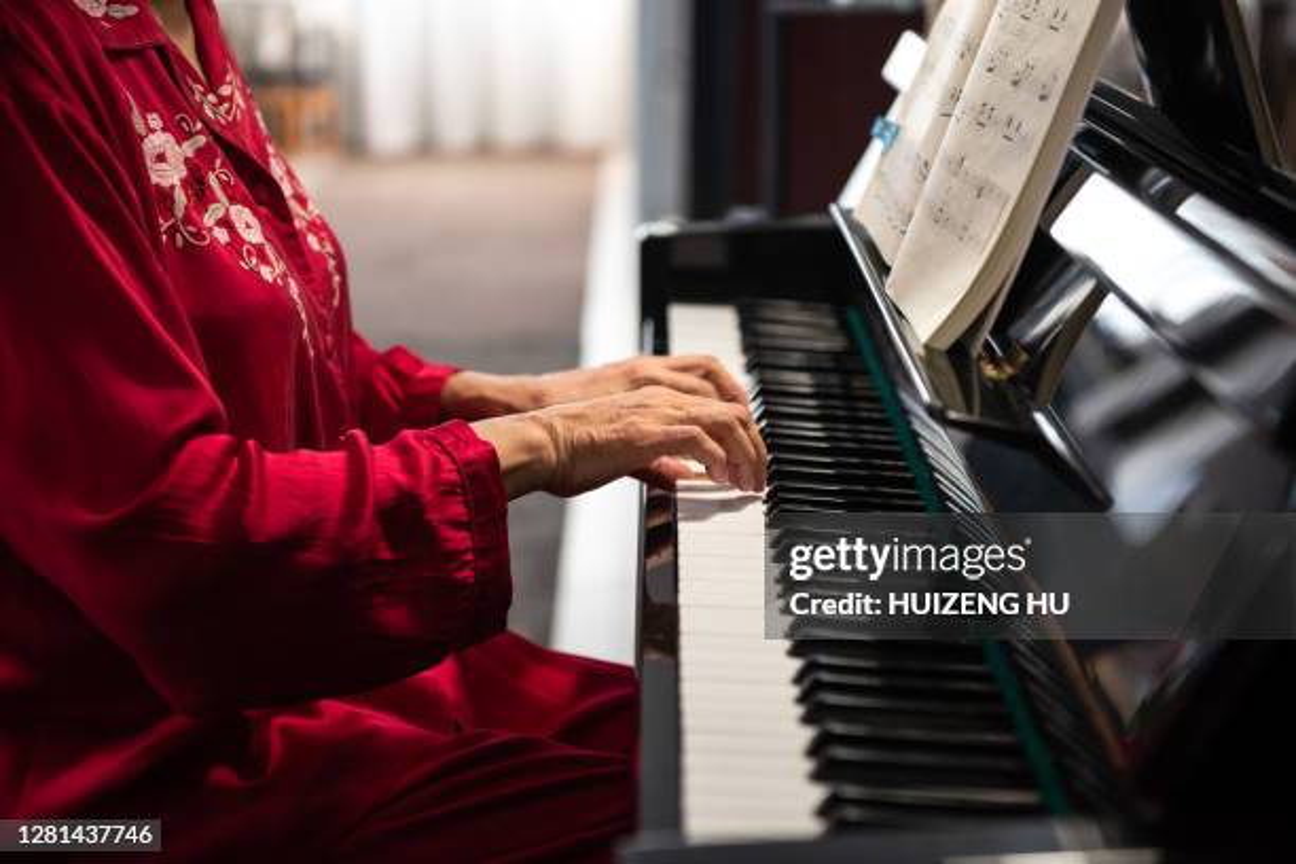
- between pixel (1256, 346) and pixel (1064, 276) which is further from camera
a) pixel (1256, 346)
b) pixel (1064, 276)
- b
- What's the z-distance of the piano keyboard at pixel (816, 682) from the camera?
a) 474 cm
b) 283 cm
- b
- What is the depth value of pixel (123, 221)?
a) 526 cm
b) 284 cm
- b
